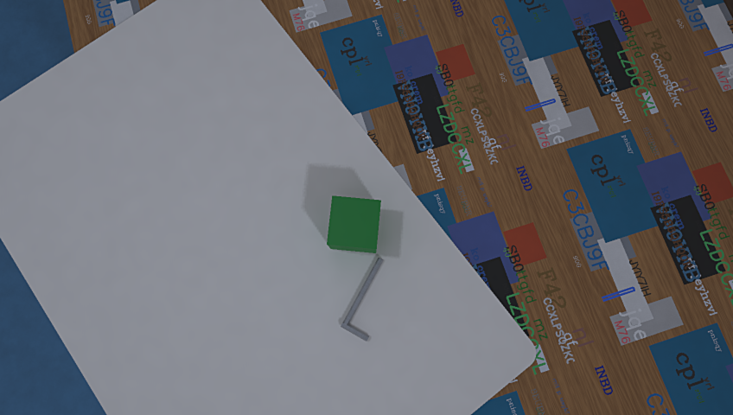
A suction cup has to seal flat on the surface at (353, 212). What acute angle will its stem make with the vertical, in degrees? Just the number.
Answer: 0
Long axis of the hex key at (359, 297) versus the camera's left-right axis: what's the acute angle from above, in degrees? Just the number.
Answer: 61
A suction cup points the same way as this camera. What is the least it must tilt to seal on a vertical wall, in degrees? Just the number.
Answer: 79
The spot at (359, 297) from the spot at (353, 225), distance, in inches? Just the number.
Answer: 3.1
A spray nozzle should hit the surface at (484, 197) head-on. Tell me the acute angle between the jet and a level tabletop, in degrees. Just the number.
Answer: 90
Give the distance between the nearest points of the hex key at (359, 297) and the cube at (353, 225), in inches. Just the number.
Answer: 0.2
